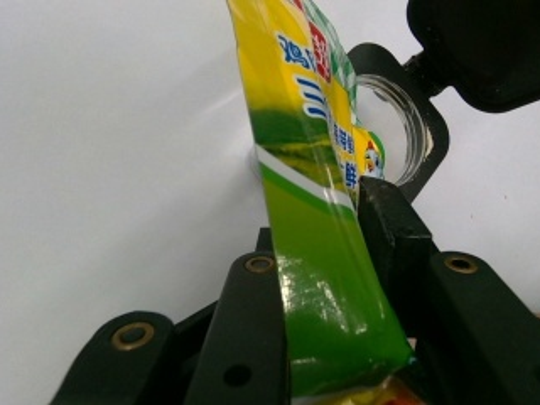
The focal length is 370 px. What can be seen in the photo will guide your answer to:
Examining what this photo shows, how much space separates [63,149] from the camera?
8.17 inches

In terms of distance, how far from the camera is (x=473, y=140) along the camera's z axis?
29.9 centimetres

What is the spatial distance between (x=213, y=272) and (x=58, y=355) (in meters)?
0.09

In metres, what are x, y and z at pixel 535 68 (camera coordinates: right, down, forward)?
(0.113, -0.057, 0.146)

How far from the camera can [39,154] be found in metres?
0.20

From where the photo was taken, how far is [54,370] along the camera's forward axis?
19.7cm

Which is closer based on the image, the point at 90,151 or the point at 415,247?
the point at 415,247

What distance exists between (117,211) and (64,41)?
0.10 meters

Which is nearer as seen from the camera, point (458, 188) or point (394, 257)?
point (394, 257)

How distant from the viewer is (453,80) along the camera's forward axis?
17.8 cm

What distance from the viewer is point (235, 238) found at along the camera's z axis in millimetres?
231

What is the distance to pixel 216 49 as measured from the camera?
238 mm

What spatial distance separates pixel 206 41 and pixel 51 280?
0.544ft

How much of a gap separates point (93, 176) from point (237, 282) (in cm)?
16.7

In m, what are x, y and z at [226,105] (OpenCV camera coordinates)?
(-0.027, -0.062, 0.237)

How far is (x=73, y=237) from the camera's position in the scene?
0.20 meters

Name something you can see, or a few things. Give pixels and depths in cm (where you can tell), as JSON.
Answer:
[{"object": "black flip lid", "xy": [525, 46], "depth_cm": 14.3}, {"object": "glass jar", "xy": [394, 127]}]

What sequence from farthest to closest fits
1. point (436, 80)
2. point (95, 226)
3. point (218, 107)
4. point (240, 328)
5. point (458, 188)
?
point (458, 188)
point (218, 107)
point (95, 226)
point (436, 80)
point (240, 328)
